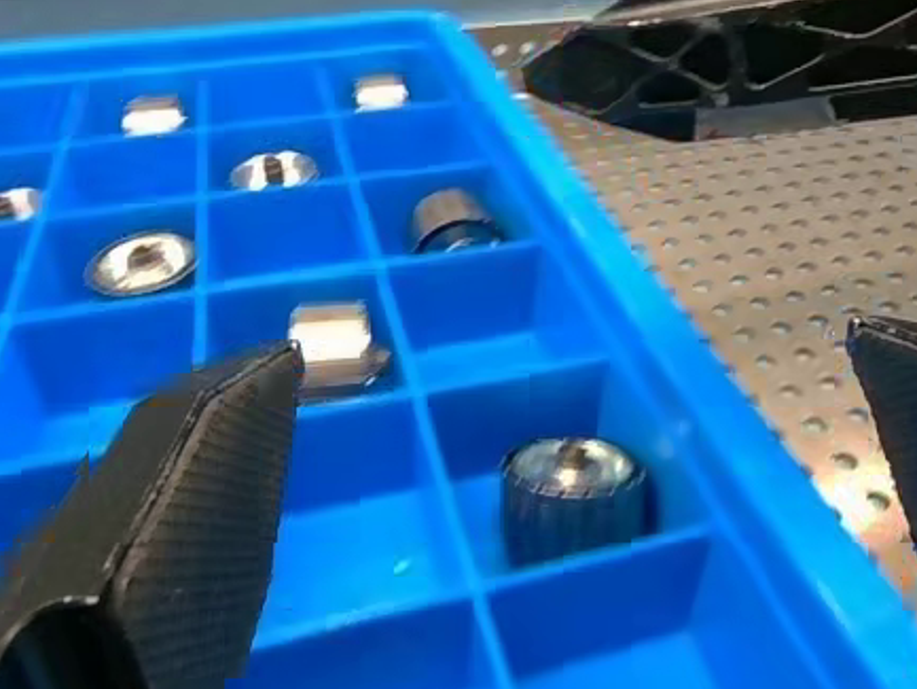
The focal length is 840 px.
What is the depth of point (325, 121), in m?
0.322
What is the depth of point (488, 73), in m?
0.340
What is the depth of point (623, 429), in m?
0.209
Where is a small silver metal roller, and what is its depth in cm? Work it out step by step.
Location: (572, 492)
Edge pixels: (502, 501), (646, 501)
Size in pixels = 646 - 502 = 144 px
True size: about 3.4 cm
Depth = focal length * true size / size in pixels = 840 * 3.4 / 144 = 19.8 cm
